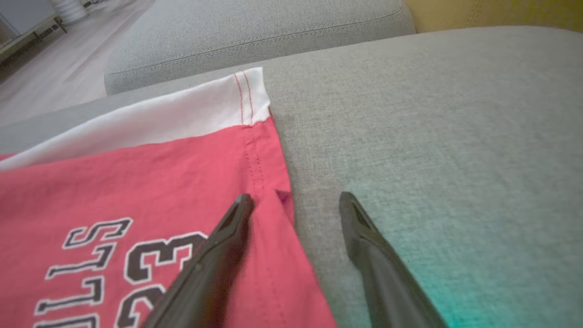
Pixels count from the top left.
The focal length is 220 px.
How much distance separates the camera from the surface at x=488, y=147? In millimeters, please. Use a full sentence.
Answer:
The surface at x=488, y=147 appears at a camera distance of 108 millimeters.
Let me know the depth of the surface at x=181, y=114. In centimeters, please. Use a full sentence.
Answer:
The range from the camera to the surface at x=181, y=114 is 13.4 centimeters.
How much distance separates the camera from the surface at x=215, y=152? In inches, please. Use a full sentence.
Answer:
Looking through the camera, the surface at x=215, y=152 is about 4.9 inches away.
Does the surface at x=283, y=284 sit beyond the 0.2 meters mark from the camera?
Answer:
Nope.
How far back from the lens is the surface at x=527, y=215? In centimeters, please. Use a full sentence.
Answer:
The estimated depth of the surface at x=527, y=215 from the camera is 8.6 centimeters.
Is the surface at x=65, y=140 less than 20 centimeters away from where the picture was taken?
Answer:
Yep.
